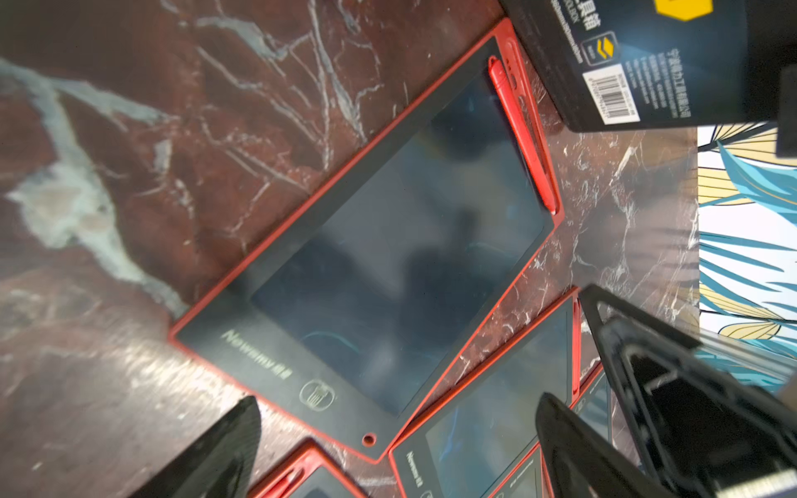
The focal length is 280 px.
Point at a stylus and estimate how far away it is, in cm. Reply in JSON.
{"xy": [499, 78], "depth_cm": 16.1}
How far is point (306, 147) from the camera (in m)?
0.121
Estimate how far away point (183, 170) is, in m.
0.101
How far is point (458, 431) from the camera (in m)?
0.218
